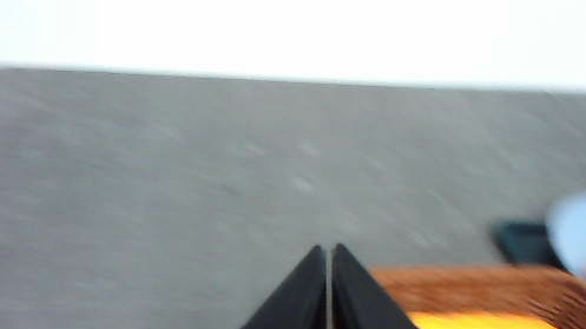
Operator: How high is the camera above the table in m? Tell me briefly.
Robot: The camera is 0.345 m above the table.
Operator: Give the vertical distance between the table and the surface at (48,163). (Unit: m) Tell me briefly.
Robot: Measured up from the table, the surface at (48,163) is at 0.000 m.
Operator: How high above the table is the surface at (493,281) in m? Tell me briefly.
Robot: Measured up from the table, the surface at (493,281) is at 0.061 m.
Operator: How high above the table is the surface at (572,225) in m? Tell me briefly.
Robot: Measured up from the table, the surface at (572,225) is at 0.020 m.
